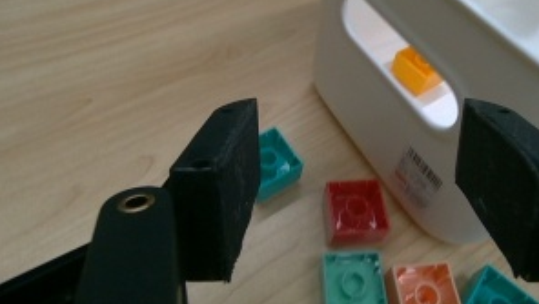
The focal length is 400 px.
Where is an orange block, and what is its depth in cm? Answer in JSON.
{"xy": [416, 75], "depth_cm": 28.6}
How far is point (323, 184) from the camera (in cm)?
25.2
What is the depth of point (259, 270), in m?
0.215
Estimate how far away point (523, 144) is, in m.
0.077
